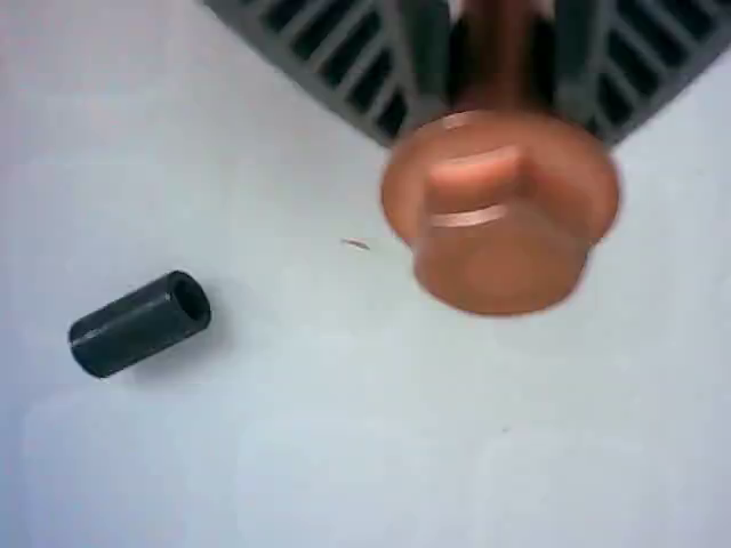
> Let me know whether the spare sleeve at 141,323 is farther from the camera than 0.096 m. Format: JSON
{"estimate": true}
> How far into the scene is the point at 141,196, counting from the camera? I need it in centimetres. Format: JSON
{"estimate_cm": 25.5}
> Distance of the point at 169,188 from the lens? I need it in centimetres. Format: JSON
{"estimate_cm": 25.8}
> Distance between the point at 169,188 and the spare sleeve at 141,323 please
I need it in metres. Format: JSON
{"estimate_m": 0.070}
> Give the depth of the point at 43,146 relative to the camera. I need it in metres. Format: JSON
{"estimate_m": 0.247}
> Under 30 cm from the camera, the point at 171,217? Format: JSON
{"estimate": true}
